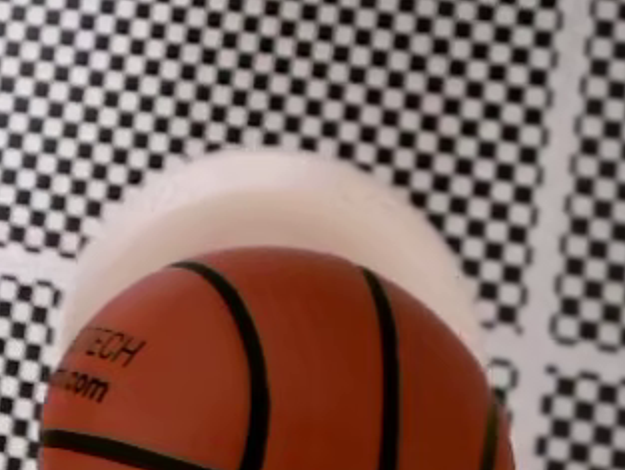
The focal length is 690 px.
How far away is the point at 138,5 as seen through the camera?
0.25 meters

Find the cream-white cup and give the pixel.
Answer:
(254, 205)

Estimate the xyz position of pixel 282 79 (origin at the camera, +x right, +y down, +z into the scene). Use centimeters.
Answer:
(-1.1, -5.7, 25.2)

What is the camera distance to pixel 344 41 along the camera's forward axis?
0.832 ft

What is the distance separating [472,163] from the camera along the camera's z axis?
10.09 inches

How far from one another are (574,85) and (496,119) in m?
0.03

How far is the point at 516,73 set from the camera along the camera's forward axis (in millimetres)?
257

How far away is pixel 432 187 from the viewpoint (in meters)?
0.26

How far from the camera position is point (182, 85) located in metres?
0.25

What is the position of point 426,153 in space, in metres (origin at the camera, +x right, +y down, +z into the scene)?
(0.040, -0.029, 0.255)

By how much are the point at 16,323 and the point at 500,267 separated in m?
0.18

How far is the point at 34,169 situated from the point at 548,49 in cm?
19.1

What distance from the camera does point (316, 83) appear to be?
25.3 centimetres

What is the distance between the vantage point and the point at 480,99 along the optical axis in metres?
0.26

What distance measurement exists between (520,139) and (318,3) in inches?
3.39
